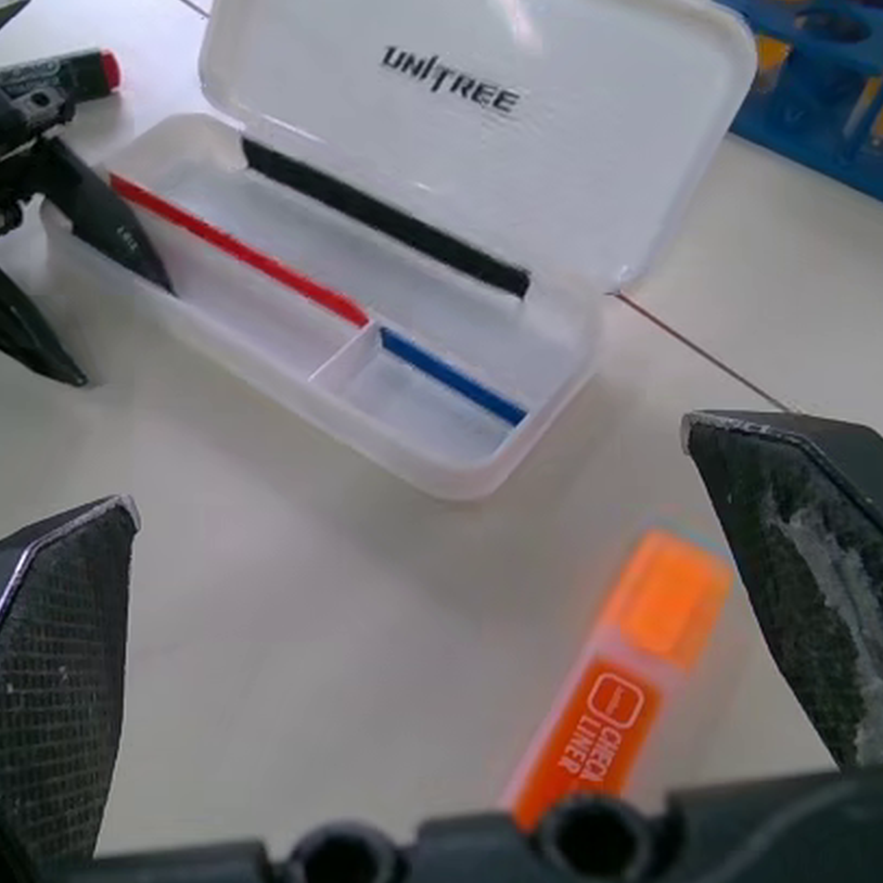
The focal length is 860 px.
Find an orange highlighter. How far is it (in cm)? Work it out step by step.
Pixel: (658, 619)
Opposite edges: (576, 668), (660, 713)
Span in the image = sqrt((660 - 576)^2 + (713 - 668)^2) = 95 px
True span: about 2.4 cm
Depth = focal length * true span / span in the image = 860 * 2.4 / 95 = 21.7 cm
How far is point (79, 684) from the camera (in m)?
0.08
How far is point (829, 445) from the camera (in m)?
0.08
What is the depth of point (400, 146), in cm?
30.2
